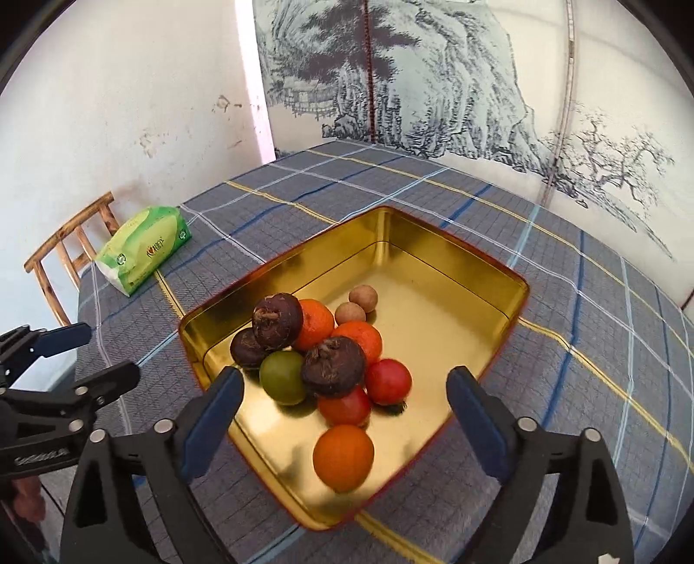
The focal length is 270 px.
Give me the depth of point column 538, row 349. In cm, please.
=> 19.4 centimeters.
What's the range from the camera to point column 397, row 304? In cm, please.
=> 24.2 centimeters.
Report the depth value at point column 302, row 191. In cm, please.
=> 41.9 centimeters.
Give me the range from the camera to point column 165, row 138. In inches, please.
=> 26.8 inches.
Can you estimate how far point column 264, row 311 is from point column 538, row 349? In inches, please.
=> 9.3 inches.
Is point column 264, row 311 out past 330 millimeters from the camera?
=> No.
